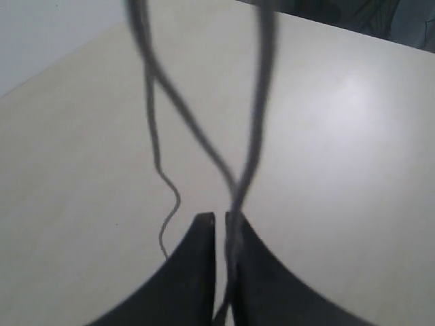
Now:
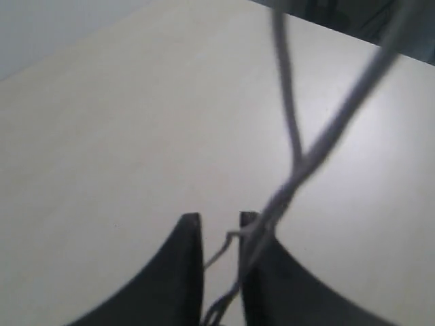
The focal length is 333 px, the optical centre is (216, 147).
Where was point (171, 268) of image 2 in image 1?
on the gripper
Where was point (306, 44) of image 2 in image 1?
[291, 40]
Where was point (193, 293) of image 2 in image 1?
on the gripper
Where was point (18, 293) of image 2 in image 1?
[29, 292]
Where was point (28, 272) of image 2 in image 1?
[37, 273]
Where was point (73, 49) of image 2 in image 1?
[66, 64]
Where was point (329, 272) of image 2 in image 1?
[319, 253]
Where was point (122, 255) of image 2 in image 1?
[123, 251]
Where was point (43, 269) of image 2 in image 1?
[52, 269]
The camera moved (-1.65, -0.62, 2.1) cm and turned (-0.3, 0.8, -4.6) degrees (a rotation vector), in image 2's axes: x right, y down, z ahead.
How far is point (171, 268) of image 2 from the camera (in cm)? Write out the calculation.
Match in image 1: it moves with the camera, so can't triangulate
Depth ≈ 8.0 cm
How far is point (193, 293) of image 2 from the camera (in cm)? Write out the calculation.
Match in image 1: it moves with the camera, so can't triangulate
Depth ≈ 8.4 cm
